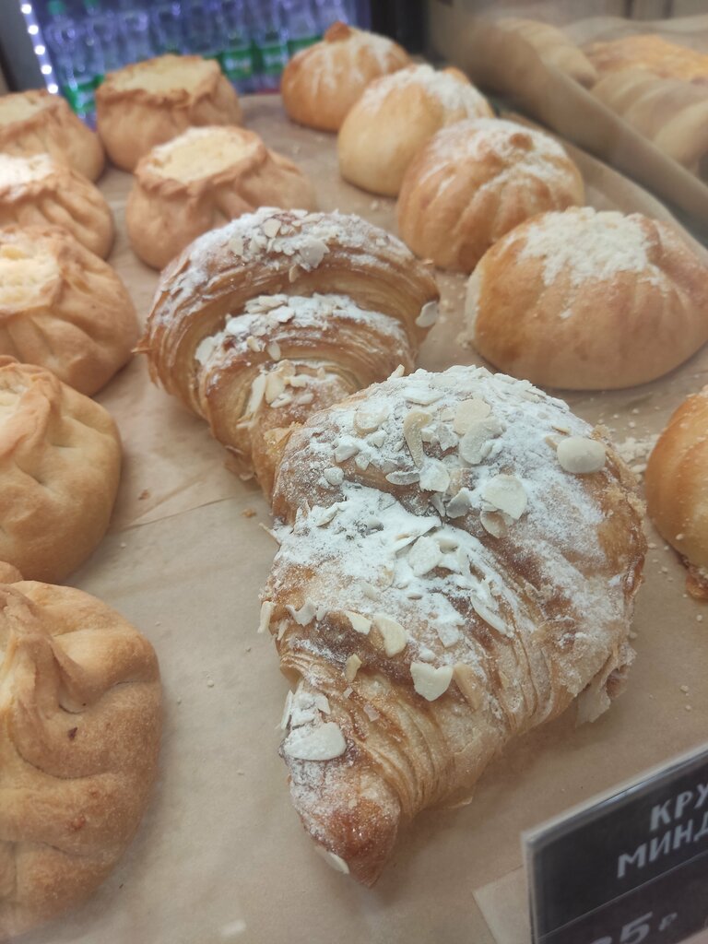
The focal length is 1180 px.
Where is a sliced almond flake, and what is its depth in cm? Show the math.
Position in the image: (315, 743)
Edge pixels: (282, 747), (345, 740)
Size in pixels = sqrt((345 - 282)^2 + (747 - 740)^2) = 63 px
Physical size ≈ 1.6 cm
Depth = focal length * physical size / size in pixels = 1180 * 1.6 / 63 = 30.0 cm
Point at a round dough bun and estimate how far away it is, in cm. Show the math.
Position in the image: (206, 188)
Edge pixels: (125, 218), (288, 159)
Size in pixels = sqrt((288 - 125)^2 + (218 - 159)^2) = 173 px
Physical size ≈ 8.1 cm
Depth = focal length * physical size / size in pixels = 1180 * 8.1 / 173 = 55.2 cm
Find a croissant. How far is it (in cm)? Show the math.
Position in the image: (441, 594)
Edge pixels: (336, 866), (524, 383)
Size in pixels = sqrt((524 - 336)^2 + (866 - 383)^2) = 518 px
Physical size ≈ 14.3 cm
Depth = focal length * physical size / size in pixels = 1180 * 14.3 / 518 = 32.6 cm
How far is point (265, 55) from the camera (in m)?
0.72
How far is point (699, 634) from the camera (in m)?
0.37
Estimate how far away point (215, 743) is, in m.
0.36
